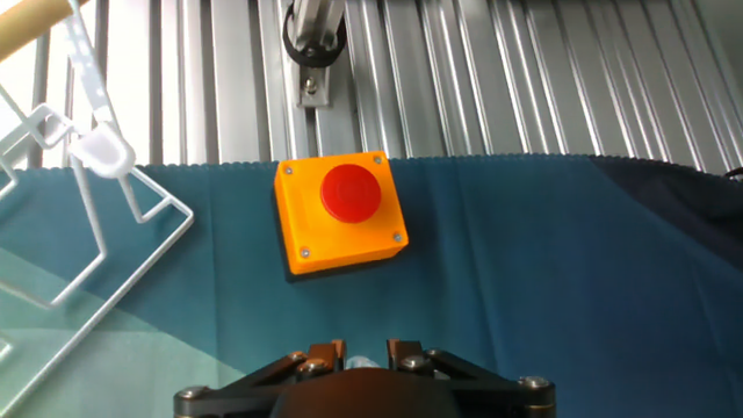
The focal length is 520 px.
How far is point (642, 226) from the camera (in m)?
0.490
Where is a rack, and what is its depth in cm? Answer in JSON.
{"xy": [105, 153], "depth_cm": 22.4}
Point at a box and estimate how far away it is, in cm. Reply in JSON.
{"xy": [340, 214], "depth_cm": 32.5}
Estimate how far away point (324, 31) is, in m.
0.404
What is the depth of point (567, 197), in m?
0.478
